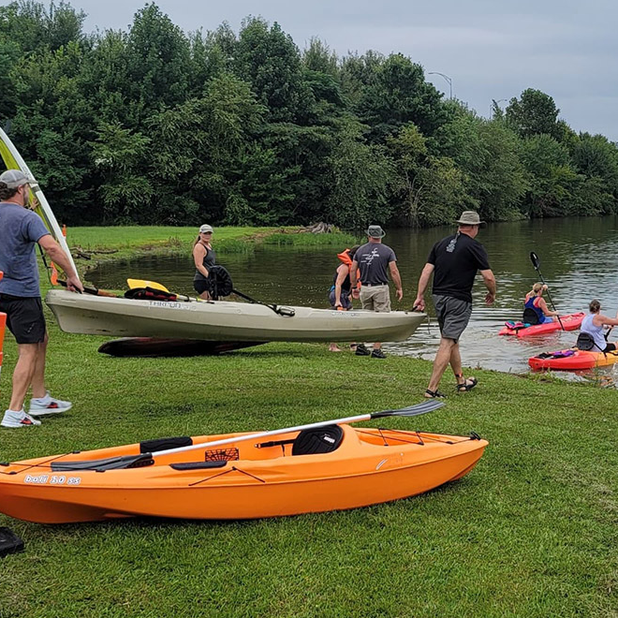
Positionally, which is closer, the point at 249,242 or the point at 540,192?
the point at 249,242

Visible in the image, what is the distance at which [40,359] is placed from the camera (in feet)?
21.1

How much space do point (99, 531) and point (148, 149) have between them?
4387 centimetres

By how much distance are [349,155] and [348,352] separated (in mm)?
40184

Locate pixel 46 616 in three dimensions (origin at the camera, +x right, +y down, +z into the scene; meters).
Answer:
(-1.17, 1.37, 3.59)

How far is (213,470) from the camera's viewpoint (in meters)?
4.57

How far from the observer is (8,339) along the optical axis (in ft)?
36.0

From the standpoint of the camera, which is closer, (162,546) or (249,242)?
(162,546)

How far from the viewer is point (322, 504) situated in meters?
4.81

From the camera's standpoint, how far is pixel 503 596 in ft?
12.9

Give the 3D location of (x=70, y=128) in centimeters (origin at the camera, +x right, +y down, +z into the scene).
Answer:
(-1397, -1056, 4519)

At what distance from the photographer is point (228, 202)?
48469 mm

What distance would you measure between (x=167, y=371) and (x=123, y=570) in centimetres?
522

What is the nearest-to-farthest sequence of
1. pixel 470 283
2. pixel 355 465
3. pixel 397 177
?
pixel 355 465 < pixel 470 283 < pixel 397 177

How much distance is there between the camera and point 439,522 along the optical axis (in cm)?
477

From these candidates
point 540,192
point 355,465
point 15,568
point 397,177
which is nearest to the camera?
point 15,568

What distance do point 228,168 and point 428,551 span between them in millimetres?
45957

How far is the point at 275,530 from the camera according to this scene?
15.0 feet

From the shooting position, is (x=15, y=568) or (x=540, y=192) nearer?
(x=15, y=568)

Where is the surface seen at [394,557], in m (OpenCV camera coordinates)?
(0.46, 1.32, 4.31)

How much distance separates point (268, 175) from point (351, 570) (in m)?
47.2

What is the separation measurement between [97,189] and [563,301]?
1240 inches

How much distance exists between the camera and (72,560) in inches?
161
